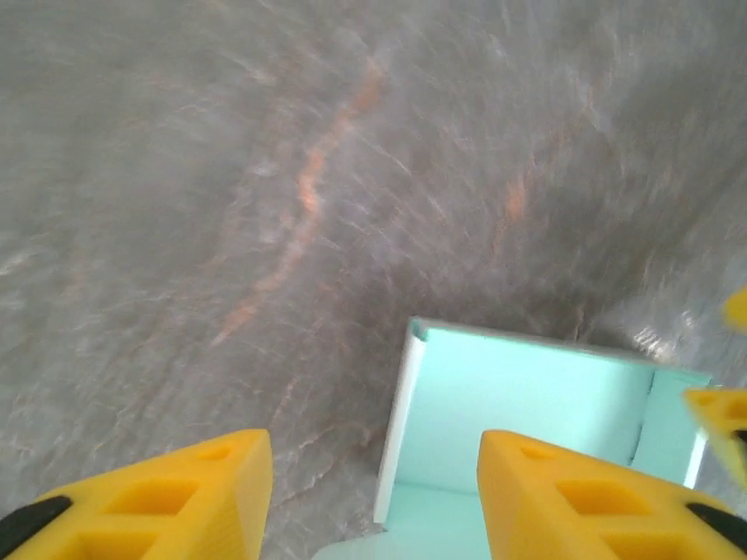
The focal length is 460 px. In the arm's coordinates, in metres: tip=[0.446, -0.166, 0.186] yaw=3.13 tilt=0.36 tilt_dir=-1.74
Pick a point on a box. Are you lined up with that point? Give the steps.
Box: pixel (525, 398)
Going straight down, the gripper lands at: (359, 316)
Gap right in the image ~ 0.096 m
Gap up in the image ~ -0.052 m
Image right, in the arm's axes = (cos(yaw), sin(yaw)) = (cos(3.13), sin(3.13)) = (-1.000, 0.012)
Image up, in the arm's axes = (-sin(yaw), cos(yaw)) = (-0.012, -1.000)
Move = gap right * image right + gap up * image up = 0.096 * (-1.000, 0.012) + (-0.052) * (-0.012, -1.000) = (-0.095, 0.053) m
Goal = tip + move = (0.446, -0.166) + (-0.095, 0.053) = (0.351, -0.113) m
Length of the move = sqrt((-0.095)**2 + 0.053**2) = 0.109 m
Lined up (within 0.02 m)? 0.109 >= 0.02, so no
